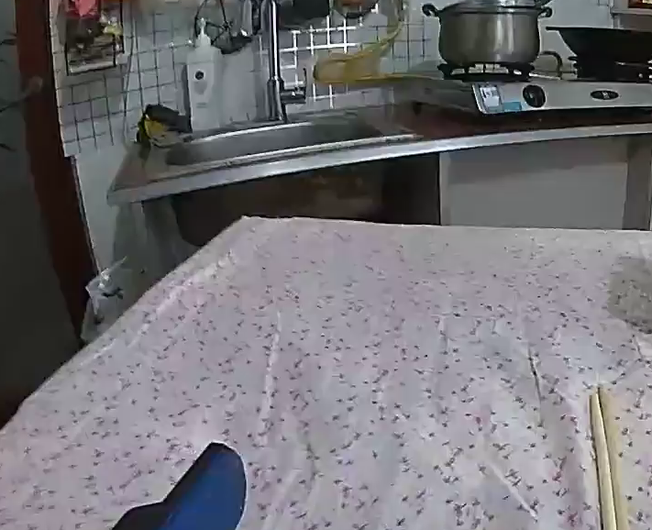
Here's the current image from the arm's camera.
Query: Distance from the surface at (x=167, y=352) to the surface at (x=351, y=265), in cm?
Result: 19.4
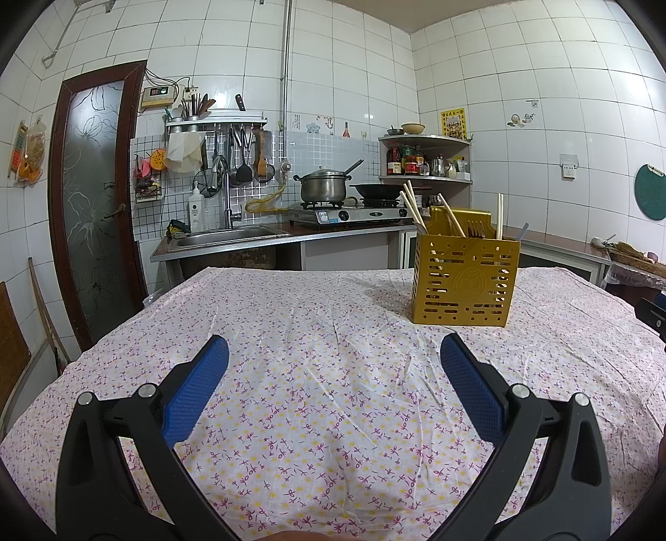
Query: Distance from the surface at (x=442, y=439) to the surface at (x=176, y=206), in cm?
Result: 155.2
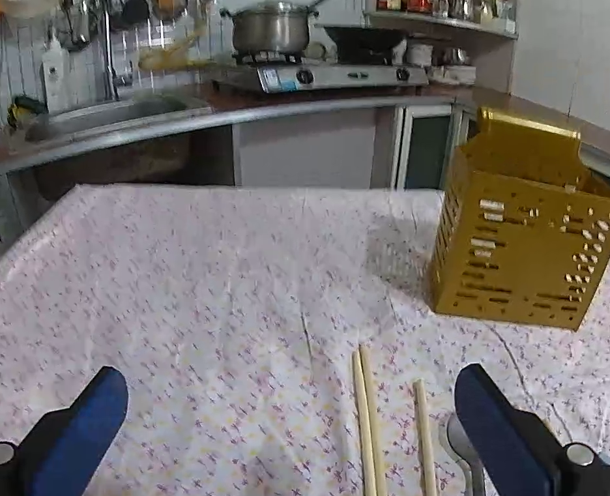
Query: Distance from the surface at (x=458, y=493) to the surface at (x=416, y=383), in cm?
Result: 8.9
